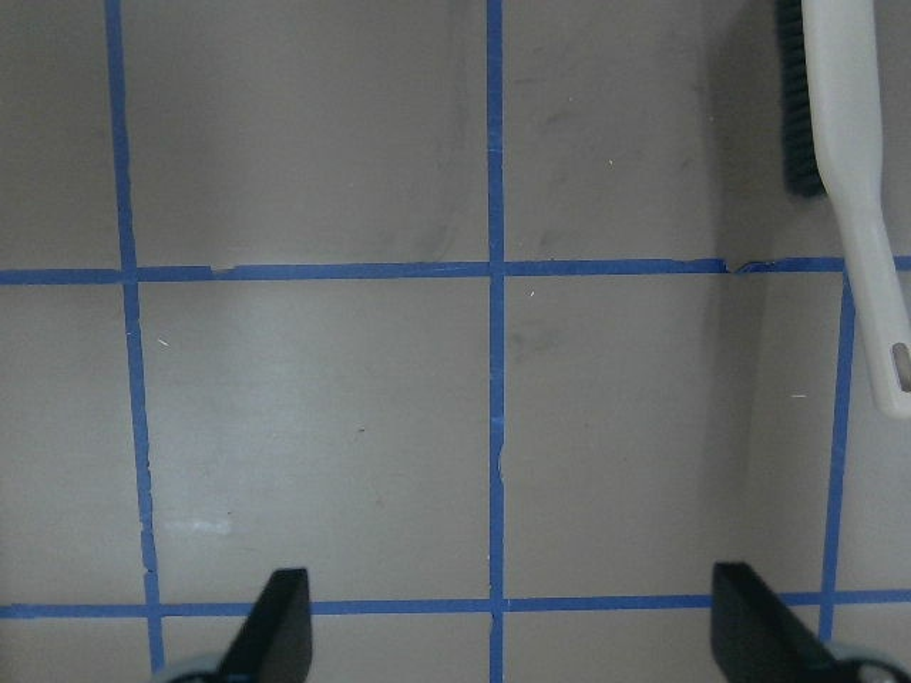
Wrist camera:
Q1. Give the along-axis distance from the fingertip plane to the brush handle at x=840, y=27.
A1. 23.0 centimetres

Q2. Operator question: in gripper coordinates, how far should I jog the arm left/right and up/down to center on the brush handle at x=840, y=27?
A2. Right 20.4 centimetres; up 21.6 centimetres

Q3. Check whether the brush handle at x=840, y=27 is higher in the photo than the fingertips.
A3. Yes

